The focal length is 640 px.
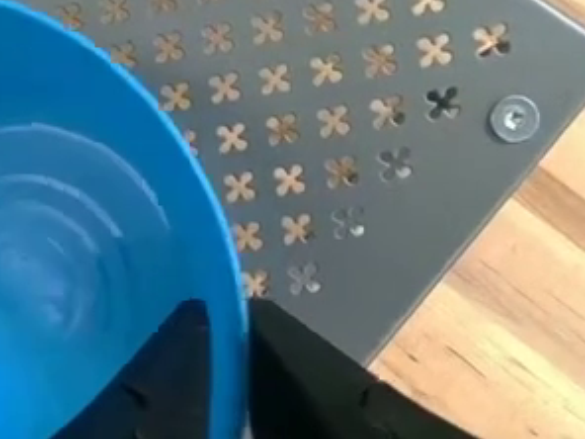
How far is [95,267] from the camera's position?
0.146 meters

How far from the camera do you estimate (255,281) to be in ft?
0.496

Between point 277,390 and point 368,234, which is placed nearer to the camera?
point 277,390

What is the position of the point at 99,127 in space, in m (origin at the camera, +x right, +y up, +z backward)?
(-0.041, 0.020, -0.132)

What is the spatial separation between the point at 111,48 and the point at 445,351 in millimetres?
199

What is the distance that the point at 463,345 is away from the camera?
28.7 centimetres

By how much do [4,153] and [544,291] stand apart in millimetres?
224

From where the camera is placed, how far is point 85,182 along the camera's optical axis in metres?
0.144

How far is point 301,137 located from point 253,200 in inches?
0.70

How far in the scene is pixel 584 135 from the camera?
27.9cm

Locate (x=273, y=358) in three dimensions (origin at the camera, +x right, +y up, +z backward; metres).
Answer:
(-0.003, -0.018, -0.083)

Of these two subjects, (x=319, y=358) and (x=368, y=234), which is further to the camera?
(x=368, y=234)

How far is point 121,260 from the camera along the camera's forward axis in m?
0.146

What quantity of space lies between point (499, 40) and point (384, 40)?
0.91 inches

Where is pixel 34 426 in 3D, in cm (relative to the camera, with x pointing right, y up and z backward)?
(-6.1, -4.9, -14.4)

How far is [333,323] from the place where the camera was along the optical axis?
152 mm

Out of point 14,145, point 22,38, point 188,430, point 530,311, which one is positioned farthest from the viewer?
point 530,311

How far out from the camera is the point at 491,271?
284 millimetres

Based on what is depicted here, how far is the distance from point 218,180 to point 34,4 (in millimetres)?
61

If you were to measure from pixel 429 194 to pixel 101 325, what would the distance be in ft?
0.261

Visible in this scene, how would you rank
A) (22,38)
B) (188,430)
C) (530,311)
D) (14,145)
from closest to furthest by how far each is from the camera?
1. (188,430)
2. (22,38)
3. (14,145)
4. (530,311)

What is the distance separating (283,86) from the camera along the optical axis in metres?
0.147

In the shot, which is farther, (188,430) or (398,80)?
(398,80)
